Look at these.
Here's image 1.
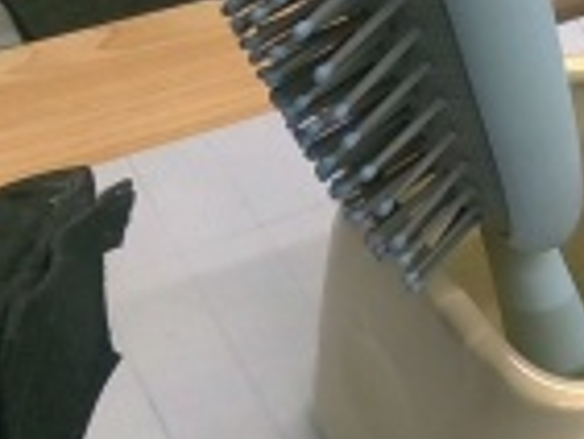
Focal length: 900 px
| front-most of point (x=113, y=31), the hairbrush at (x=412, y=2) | The hairbrush at (x=412, y=2) |
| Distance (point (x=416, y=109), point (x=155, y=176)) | 20.6 centimetres |
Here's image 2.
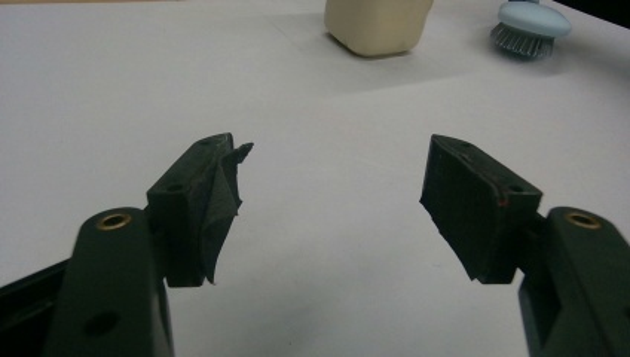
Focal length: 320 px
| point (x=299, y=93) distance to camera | 24.9 centimetres |
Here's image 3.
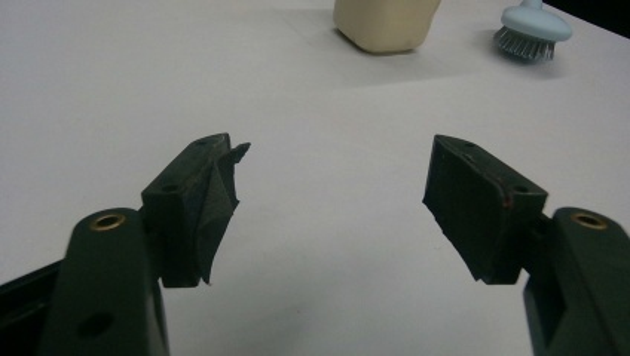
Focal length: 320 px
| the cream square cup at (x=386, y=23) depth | 28.8 centimetres |
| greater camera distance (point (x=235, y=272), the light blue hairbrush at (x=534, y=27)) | The light blue hairbrush at (x=534, y=27) |
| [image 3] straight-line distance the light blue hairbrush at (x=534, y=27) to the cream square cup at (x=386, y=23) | 16.4 centimetres |
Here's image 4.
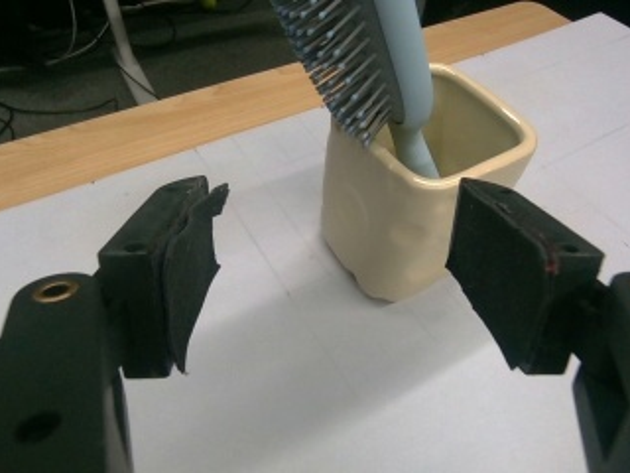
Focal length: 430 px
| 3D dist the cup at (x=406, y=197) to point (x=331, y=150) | 5.7 centimetres |
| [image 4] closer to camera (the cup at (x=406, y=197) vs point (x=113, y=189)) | The cup at (x=406, y=197) |
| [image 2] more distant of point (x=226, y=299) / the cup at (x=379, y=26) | The cup at (x=379, y=26) |
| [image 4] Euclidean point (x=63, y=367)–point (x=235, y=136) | 31.3 centimetres |
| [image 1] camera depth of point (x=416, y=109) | 13.4 centimetres |
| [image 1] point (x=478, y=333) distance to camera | 15.9 centimetres |
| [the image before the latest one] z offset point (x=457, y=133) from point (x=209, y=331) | 12.2 centimetres |
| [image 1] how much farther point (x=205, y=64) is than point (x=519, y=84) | 27.2 centimetres |
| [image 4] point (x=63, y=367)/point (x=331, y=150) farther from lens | Point (x=331, y=150) |
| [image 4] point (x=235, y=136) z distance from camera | 35.2 centimetres |
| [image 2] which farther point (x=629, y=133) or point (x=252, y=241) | Point (x=629, y=133) |
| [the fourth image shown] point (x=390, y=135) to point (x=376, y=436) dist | 15.3 centimetres |
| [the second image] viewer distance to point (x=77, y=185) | 15.9 centimetres |
